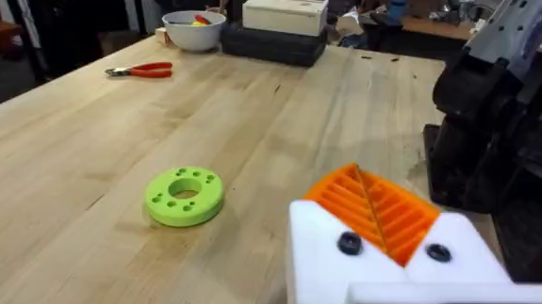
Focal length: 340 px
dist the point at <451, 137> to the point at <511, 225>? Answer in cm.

12.6 cm

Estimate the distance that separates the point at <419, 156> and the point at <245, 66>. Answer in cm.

44.8 cm

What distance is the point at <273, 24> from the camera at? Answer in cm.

81.1 cm

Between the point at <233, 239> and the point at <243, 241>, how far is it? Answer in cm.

1.1 cm

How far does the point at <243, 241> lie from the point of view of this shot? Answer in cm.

36.1 cm

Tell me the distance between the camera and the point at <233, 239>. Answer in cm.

36.3 cm

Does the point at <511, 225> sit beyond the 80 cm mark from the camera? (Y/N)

N

